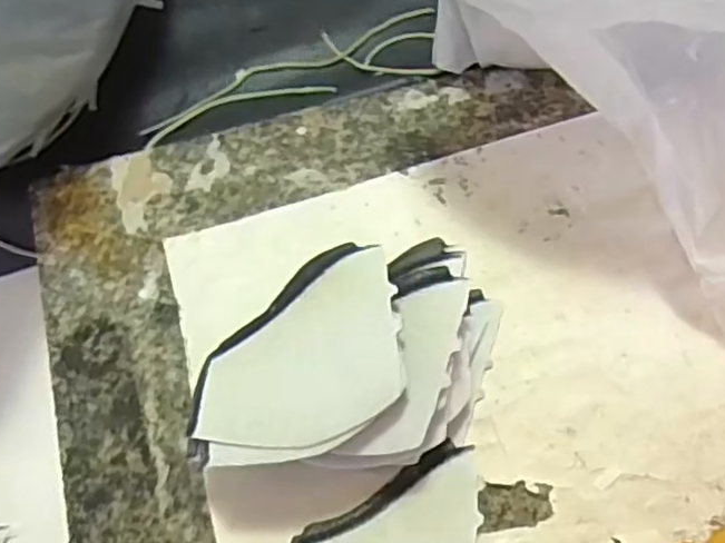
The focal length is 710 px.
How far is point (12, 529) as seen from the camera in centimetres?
30.7

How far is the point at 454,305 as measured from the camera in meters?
0.26

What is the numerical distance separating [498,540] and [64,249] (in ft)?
0.73

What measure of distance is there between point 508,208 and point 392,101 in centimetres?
7.9

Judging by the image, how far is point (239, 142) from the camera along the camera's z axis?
33.9 cm

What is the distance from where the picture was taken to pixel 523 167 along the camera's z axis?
328 mm

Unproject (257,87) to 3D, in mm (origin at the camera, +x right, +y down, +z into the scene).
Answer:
(-56, -99, 381)

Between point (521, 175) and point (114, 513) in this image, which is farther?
point (521, 175)

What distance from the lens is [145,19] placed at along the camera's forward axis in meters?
0.39

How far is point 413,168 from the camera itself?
0.33 metres

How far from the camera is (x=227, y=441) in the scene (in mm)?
237

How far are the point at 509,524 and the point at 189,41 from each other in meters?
0.29

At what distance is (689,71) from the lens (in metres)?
0.27

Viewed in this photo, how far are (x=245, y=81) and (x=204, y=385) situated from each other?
7.68 inches

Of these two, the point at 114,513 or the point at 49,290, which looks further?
the point at 49,290

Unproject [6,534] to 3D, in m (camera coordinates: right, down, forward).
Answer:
(-0.150, 0.111, 0.305)

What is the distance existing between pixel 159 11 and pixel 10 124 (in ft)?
0.42

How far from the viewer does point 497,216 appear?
12.52 inches

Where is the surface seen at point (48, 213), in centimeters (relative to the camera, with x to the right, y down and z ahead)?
(-14.2, -2.7, 32.8)

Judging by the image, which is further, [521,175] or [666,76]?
[521,175]

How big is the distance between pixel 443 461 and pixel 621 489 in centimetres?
7.0
